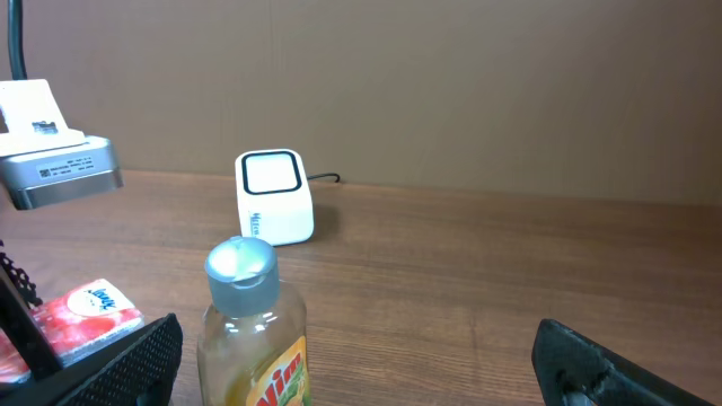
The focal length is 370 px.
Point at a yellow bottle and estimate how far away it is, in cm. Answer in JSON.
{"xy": [252, 340], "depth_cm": 16.2}
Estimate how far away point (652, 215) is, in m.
0.541
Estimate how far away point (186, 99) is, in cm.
61.1
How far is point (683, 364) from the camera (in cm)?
30.7
